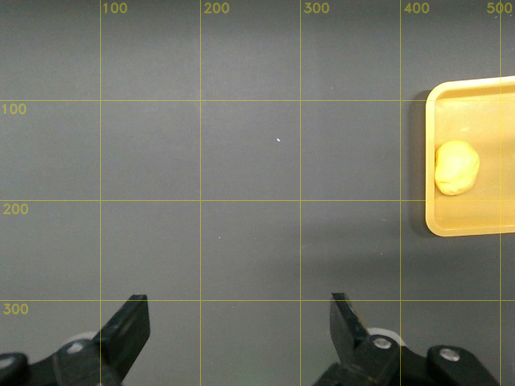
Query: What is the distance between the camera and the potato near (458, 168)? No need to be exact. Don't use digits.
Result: Five hundred six millimetres
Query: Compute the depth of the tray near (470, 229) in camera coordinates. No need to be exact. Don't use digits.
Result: Five hundred forty-seven millimetres
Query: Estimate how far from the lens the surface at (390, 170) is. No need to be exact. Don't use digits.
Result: Five hundred sixty-five millimetres
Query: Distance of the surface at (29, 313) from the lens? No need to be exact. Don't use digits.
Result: Six hundred forty-nine millimetres
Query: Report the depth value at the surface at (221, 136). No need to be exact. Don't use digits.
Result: Five hundred seventy-one millimetres
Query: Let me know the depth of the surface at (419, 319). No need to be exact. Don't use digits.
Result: Six hundred seven millimetres
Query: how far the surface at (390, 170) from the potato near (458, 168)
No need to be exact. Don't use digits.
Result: One hundred five millimetres
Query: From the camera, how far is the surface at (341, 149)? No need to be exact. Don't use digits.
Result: Five hundred sixty-three millimetres
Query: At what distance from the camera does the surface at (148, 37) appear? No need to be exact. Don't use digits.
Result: Five hundred forty-nine millimetres
